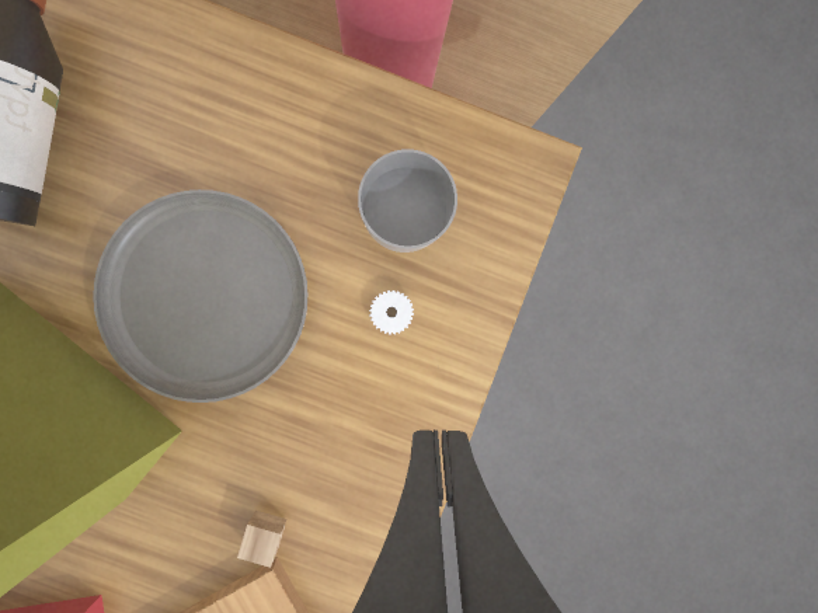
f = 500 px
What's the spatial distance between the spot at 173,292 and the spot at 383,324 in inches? 5 inches
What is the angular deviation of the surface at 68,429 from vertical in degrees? 0 degrees
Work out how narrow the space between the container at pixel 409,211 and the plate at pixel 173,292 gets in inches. 2 inches
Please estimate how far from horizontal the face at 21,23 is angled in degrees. 59 degrees
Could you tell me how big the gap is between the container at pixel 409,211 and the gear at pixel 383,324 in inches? 1 inch
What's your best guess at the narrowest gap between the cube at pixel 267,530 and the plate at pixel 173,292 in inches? 3 inches
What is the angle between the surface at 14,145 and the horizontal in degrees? 63 degrees
